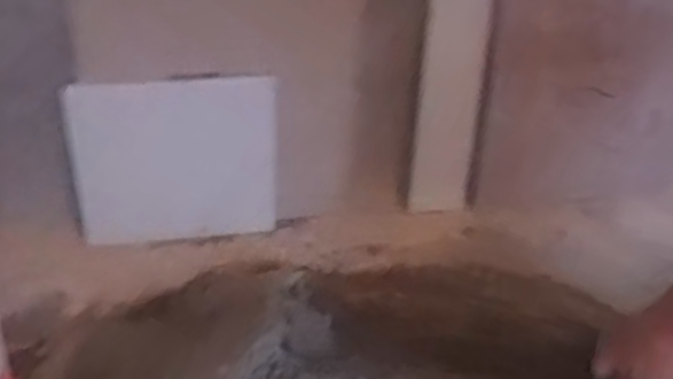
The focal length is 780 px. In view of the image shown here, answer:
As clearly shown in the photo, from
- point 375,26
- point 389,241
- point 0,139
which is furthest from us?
point 389,241

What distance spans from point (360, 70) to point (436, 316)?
380 mm

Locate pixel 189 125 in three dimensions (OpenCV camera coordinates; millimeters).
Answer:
(-209, -90, 1115)

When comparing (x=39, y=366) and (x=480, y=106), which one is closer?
(x=39, y=366)

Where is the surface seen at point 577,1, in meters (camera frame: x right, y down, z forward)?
(0.358, -0.279, 1.163)

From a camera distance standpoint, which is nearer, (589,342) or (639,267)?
(589,342)

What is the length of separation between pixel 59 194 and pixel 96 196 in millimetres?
51

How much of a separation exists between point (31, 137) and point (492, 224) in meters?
0.705

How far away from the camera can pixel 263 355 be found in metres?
0.975

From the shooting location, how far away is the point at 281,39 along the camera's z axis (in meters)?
1.099

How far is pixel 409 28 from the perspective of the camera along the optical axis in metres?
1.132

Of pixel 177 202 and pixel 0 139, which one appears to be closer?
pixel 0 139

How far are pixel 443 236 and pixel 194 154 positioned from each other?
40.8 centimetres

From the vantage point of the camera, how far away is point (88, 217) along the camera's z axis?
1109 millimetres

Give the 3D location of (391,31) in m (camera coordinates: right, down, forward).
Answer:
(0.079, -0.227, 1.126)

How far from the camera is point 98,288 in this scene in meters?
1.139

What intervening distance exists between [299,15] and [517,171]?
17.21 inches

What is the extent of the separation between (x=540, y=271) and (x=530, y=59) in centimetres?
34.9

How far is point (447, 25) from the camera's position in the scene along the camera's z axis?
1.130 metres

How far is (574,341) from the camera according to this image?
109.3 cm

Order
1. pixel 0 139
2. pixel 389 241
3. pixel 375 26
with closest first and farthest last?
pixel 0 139
pixel 375 26
pixel 389 241

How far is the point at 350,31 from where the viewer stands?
43.85 inches

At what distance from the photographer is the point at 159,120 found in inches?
43.26
